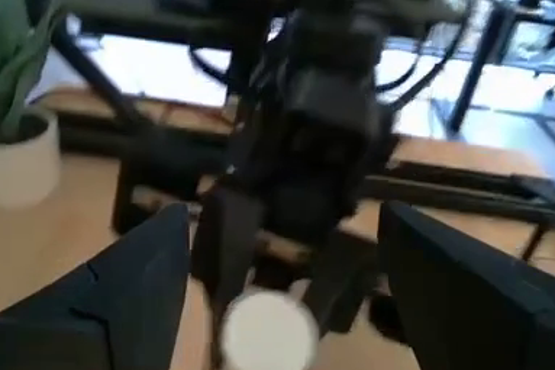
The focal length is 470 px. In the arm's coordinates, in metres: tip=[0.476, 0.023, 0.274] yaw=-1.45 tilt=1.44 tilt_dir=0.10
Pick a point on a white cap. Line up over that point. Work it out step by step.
White cap: pixel (268, 325)
Where the gripper would land: (260, 361)
Offset right in the picture ≈ 0.001 m
Offset up in the picture ≈ 0.008 m
Picture right, in the arm's axes = (cos(yaw), sin(yaw)) = (cos(-1.45), sin(-1.45)) = (0.121, -0.993)
Picture up, in the arm's axes = (-sin(yaw), cos(yaw)) = (0.993, 0.121)
Move = offset right * picture right + offset up * picture up = 0.001 * (0.121, -0.993) + 0.008 * (0.993, 0.121) = (0.008, 0.000) m
Goal = tip + move = (0.476, 0.023) + (0.008, 0.000) = (0.484, 0.023) m
Length of the move = sqrt(0.008^2 + 0.000^2) = 0.008 m
Lined up already (within 0.02 m)? 0.008 < 0.02, so yes
